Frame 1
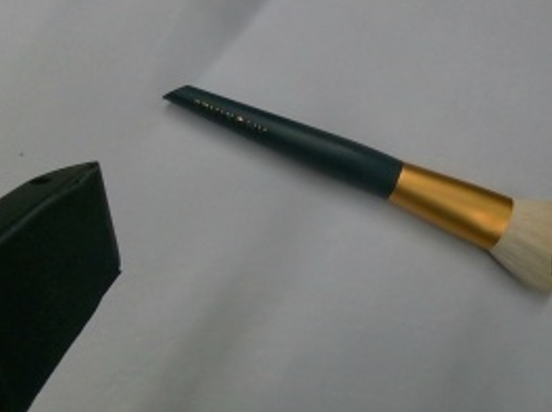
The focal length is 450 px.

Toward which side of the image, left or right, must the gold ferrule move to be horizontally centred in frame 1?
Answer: left
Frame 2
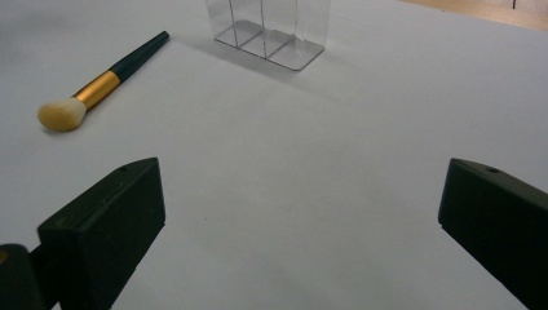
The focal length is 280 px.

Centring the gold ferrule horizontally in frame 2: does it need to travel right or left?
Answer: right
